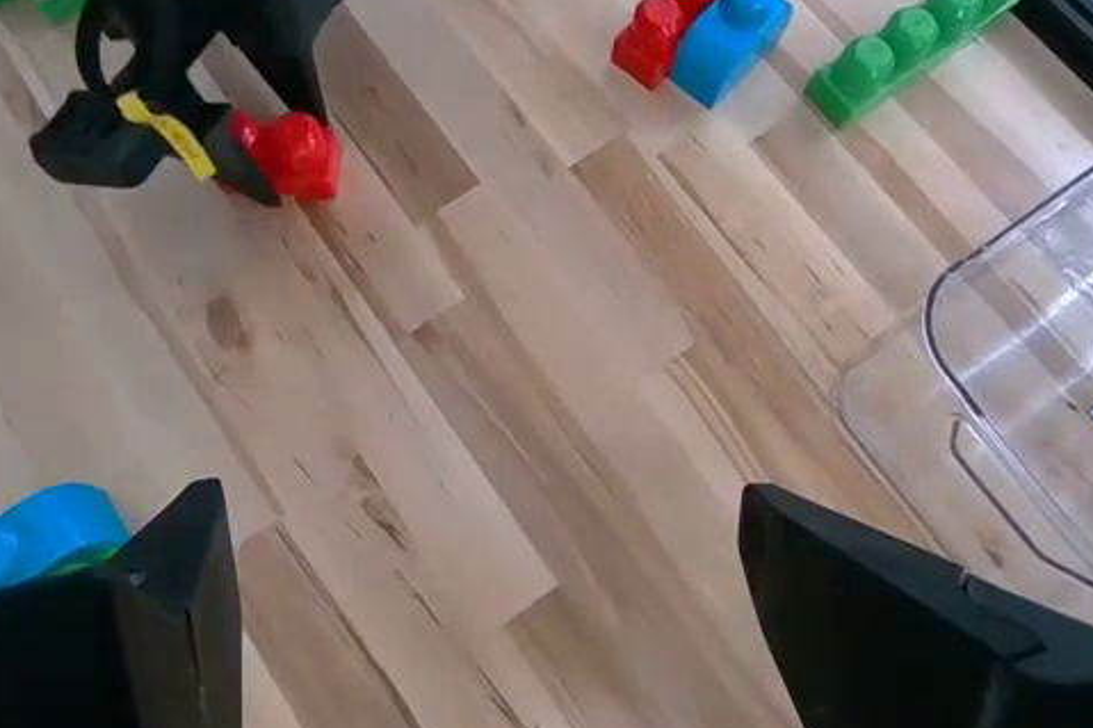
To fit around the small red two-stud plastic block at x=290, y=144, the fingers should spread 4.3 centimetres.
